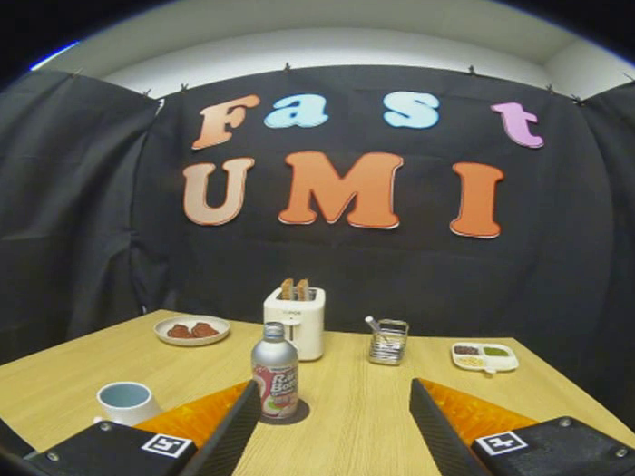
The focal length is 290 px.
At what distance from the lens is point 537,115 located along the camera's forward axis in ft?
2.48

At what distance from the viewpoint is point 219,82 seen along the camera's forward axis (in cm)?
105.5

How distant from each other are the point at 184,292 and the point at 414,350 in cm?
87.0

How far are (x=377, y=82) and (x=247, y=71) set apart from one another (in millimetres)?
569

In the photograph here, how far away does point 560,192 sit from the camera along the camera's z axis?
734 mm

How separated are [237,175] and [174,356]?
0.72 metres

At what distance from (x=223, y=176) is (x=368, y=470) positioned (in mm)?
1062

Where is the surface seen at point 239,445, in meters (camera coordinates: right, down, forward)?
(-0.034, 0.096, 0.087)

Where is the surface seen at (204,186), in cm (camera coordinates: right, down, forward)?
(-42.6, -23.6, 104.0)

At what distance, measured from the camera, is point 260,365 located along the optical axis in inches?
15.08

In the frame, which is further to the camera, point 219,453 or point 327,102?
point 327,102

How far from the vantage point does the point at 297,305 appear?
66.3 cm

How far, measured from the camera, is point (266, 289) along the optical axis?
3.179 ft

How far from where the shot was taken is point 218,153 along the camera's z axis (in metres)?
1.03

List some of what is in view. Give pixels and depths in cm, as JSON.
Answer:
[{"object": "juice bottle", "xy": [275, 374], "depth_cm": 37.9}]

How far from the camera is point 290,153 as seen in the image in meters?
0.96

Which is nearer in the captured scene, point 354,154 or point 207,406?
point 207,406

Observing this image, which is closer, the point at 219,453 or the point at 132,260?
the point at 219,453
